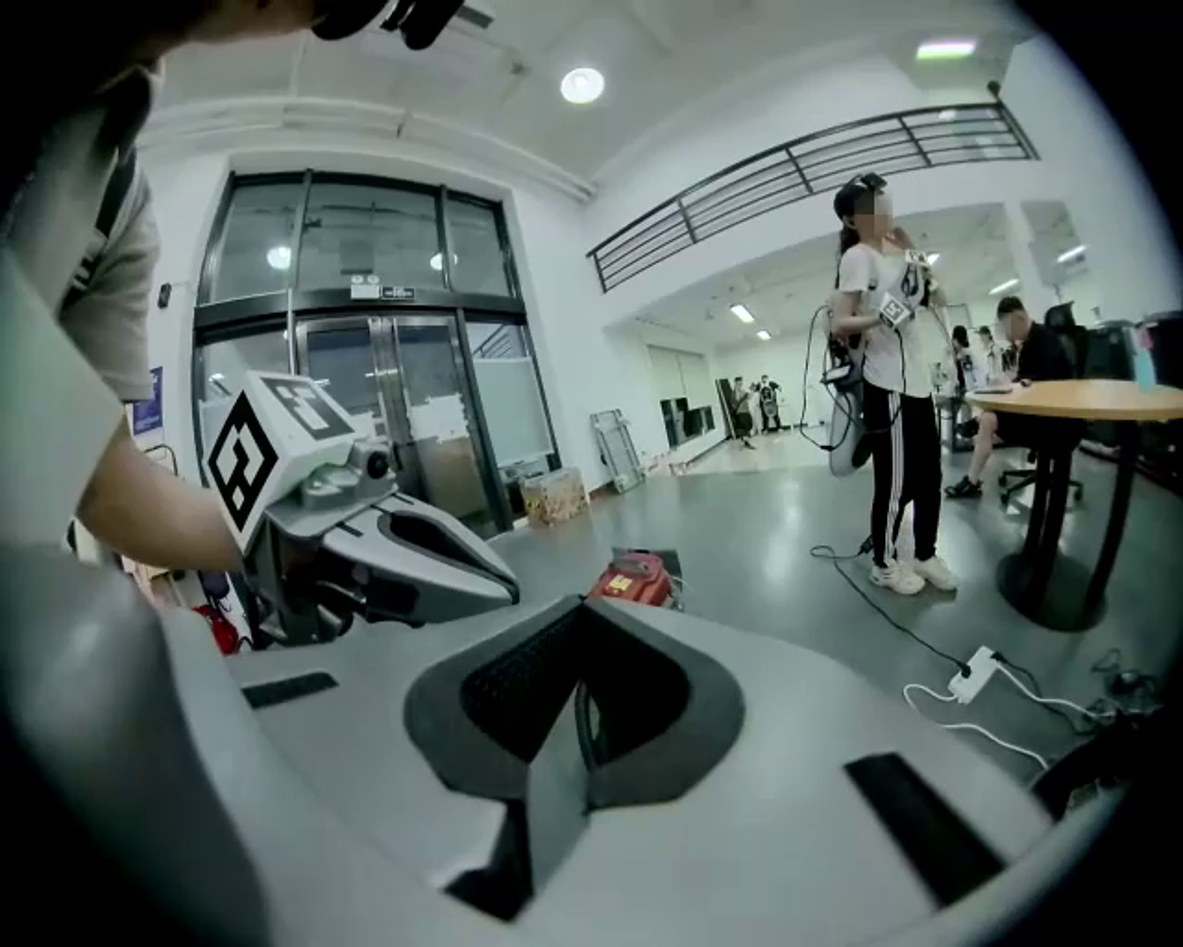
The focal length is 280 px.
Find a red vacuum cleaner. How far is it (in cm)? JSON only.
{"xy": [638, 579], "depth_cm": 80.4}
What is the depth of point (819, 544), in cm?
130.1
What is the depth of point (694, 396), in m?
6.57
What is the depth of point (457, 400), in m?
2.76
